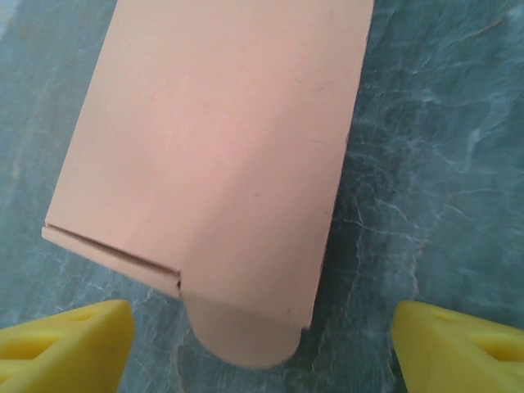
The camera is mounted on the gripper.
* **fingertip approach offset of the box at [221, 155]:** 3.1 cm
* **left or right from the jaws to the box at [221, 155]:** left
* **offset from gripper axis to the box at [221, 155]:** left by 1.4 cm; up by 3.8 cm
